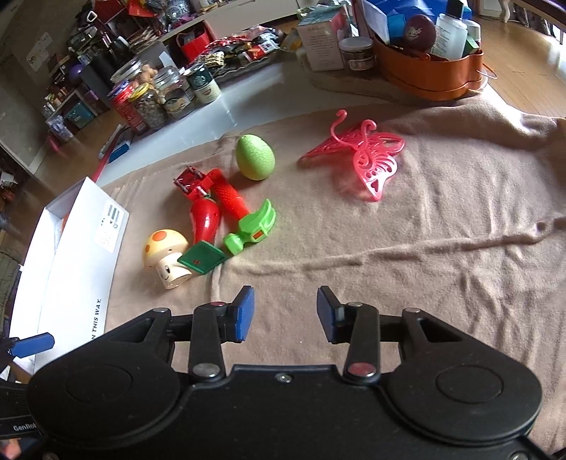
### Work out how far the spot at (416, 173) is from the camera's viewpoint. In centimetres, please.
Approximately 28.6 cm.

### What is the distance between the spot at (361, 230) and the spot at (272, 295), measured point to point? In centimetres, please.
Approximately 11.6 cm.

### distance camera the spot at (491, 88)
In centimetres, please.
Approximately 31.3 cm.

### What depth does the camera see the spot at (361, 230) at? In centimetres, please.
Approximately 27.6 cm.

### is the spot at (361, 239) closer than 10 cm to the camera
No.

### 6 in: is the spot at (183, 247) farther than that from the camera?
Yes.

